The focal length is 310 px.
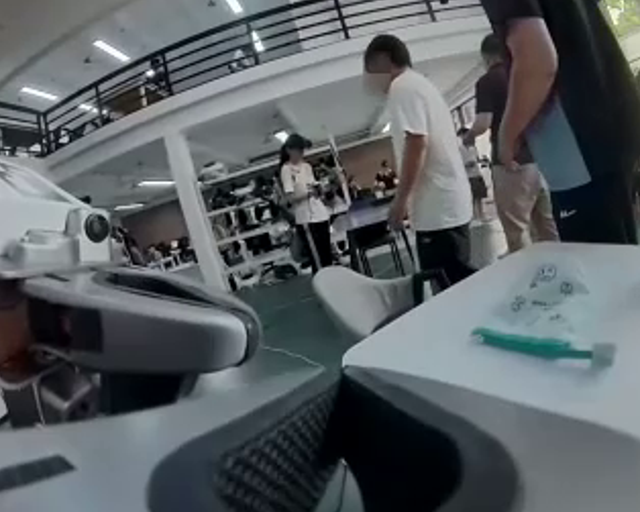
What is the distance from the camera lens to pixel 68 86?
4022 mm

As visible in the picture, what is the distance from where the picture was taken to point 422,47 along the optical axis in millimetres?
3234

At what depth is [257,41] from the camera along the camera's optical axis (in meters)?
3.49

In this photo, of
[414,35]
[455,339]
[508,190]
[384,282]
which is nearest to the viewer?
[455,339]

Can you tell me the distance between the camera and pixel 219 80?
11.348 ft

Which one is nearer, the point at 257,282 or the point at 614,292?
the point at 614,292

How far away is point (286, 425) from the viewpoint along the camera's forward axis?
0.08 metres

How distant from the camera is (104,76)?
3718 mm

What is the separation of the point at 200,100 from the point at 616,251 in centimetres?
428.0

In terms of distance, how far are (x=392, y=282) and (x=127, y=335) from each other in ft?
3.49

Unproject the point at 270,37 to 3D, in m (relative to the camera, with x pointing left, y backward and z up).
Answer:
(0.711, -3.465, 2.877)

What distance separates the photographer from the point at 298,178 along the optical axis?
2758 millimetres

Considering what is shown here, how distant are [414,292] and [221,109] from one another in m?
3.59

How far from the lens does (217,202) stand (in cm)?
407.9

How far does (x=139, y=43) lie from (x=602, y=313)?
5814 millimetres

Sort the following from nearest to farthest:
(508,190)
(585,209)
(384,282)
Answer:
(585,209) < (384,282) < (508,190)

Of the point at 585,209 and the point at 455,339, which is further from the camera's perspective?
the point at 585,209

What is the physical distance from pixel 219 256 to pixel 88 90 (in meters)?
3.41

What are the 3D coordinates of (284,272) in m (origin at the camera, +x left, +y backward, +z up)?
(0.478, -4.119, -0.222)

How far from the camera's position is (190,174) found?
3845mm

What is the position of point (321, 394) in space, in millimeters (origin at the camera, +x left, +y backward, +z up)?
(0, -99, -46)

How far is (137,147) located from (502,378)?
4788 millimetres

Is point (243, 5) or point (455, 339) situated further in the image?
point (243, 5)
